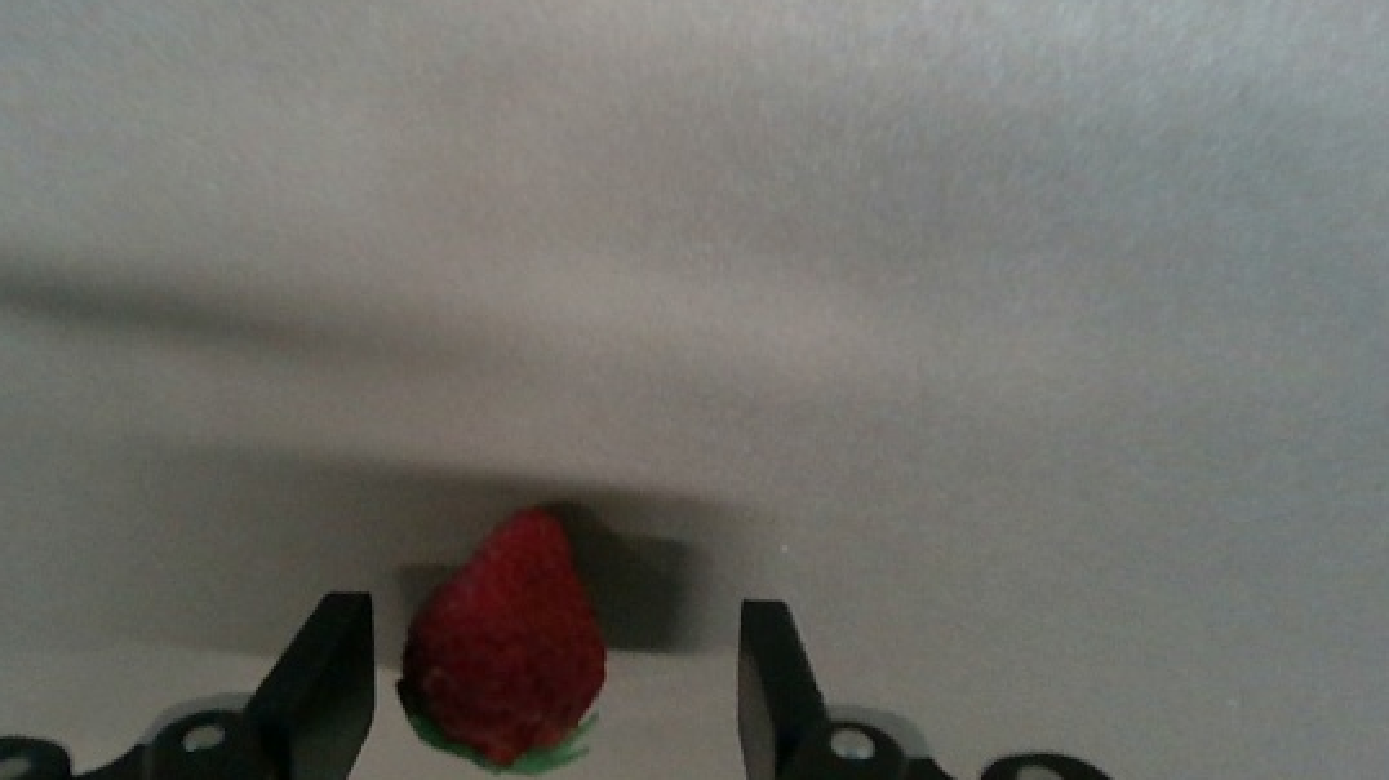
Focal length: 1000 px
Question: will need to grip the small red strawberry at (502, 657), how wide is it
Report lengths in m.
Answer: 0.029m

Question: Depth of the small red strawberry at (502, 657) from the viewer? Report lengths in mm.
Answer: 140mm

